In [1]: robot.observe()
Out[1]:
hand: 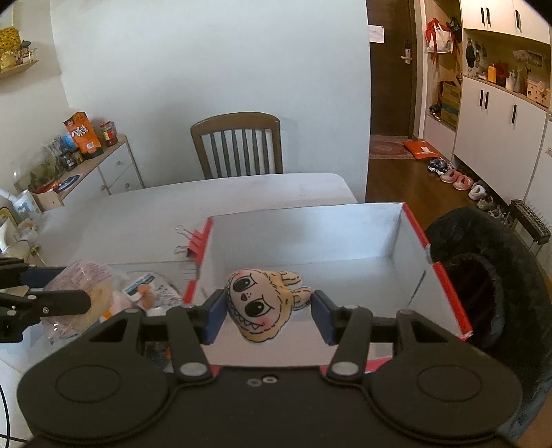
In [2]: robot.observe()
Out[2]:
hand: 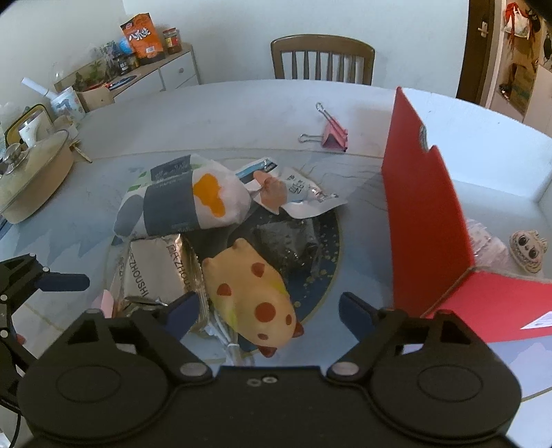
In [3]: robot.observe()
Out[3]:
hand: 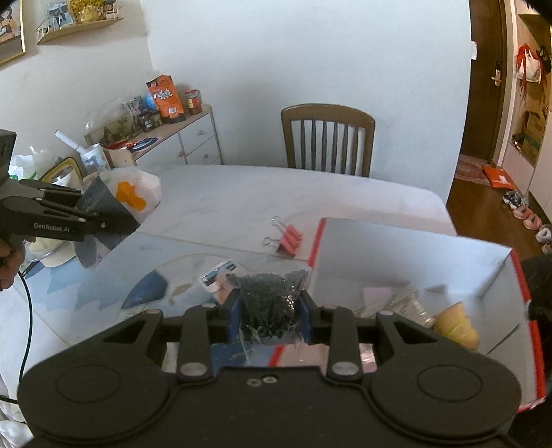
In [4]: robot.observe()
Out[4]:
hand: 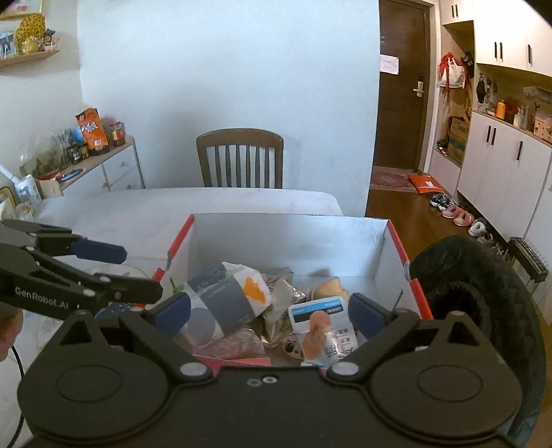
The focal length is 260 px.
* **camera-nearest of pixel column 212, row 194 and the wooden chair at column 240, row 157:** pixel column 212, row 194
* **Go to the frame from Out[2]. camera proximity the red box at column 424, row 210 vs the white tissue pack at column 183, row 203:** red box
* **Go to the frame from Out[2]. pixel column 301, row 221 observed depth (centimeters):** 21.3
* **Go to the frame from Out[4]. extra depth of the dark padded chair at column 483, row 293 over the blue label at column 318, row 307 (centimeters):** 5.0
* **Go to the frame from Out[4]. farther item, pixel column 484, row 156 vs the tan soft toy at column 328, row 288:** pixel column 484, row 156
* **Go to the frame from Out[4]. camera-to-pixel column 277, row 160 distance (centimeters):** 113.8
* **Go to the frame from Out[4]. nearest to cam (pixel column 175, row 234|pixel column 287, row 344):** pixel column 287, row 344
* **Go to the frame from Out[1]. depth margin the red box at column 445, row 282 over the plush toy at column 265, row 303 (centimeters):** 8.3
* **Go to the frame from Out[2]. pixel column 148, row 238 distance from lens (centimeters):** 19.3
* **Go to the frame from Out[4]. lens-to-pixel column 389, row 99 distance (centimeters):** 228.1
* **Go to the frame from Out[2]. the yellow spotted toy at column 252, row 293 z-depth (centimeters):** 15.2
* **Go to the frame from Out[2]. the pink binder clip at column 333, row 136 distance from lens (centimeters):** 30.0
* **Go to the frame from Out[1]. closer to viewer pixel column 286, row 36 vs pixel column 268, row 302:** pixel column 268, row 302
